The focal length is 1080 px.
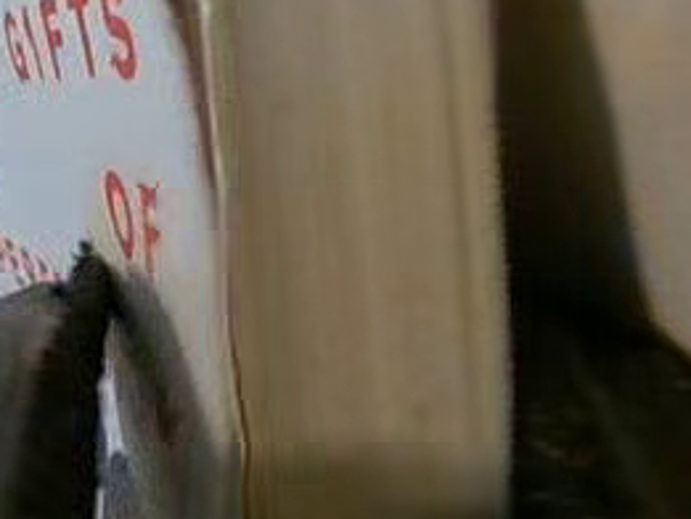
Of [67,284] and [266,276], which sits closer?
[266,276]

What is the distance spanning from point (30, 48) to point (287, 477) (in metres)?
0.069

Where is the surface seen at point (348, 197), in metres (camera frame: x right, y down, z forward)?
(0.000, -0.004, 0.070)

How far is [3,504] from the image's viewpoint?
6.4 cm

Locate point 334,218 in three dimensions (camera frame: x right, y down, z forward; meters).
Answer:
(-0.001, -0.003, 0.070)

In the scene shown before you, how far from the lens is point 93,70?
0.096 meters

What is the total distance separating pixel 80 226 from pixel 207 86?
0.051m

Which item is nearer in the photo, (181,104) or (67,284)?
(181,104)

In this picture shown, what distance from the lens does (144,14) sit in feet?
0.256

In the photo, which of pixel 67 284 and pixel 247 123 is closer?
pixel 247 123

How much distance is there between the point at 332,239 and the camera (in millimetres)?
70

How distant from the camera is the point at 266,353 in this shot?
0.232 ft

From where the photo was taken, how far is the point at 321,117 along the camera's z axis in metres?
0.069

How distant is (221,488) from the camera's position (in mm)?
80

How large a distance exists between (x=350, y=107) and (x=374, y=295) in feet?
0.041

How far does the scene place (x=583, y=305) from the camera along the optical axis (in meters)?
0.085

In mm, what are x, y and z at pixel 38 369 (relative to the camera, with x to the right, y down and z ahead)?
(-23, 8, 77)

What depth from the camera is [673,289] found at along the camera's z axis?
0.079 metres
